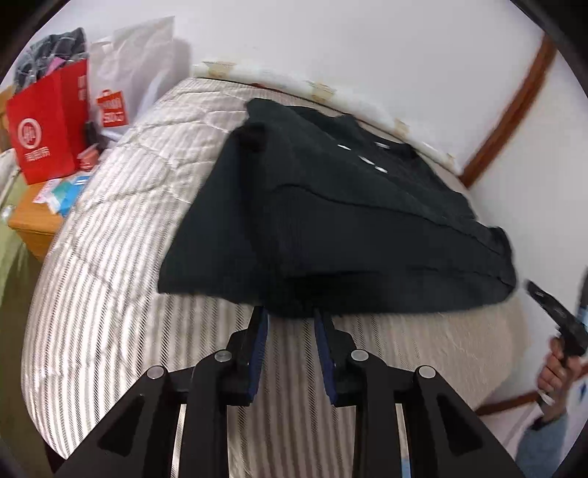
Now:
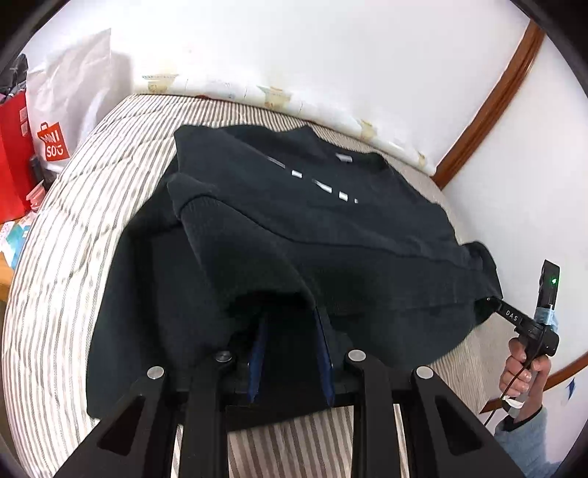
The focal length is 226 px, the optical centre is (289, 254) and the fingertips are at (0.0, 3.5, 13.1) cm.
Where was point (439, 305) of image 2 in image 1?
[464, 272]
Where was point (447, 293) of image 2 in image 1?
[472, 263]
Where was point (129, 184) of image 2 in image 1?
[206, 136]
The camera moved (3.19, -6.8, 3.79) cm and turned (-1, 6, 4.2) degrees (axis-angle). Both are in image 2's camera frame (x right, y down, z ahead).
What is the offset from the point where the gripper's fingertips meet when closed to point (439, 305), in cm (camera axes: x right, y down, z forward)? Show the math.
Match in image 1: (464, 272)
Lens distortion: too large to triangulate
Depth by eye ≈ 22.9 cm
Right of the camera ≈ 18.5 cm
Down from the camera ≈ 6.2 cm
From the fingertips = (right, down, depth) - fingertips = (18.5, 6.2, 22.9) - (0.0, 3.5, 13.1) = (18.5, 2.7, 9.8) cm
Between the fingers? no
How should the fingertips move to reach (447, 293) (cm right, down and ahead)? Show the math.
Match in image 1: (472, 263)
Lens distortion: too large to triangulate
Depth by eye ≈ 24.1 cm
Right of the camera ≈ 20.8 cm
Down from the camera ≈ 5.2 cm
From the fingertips = (right, down, depth) - fingertips = (20.8, 5.2, 24.1) - (0.0, 3.5, 13.1) = (20.8, 1.7, 11.0) cm
Between the fingers? no
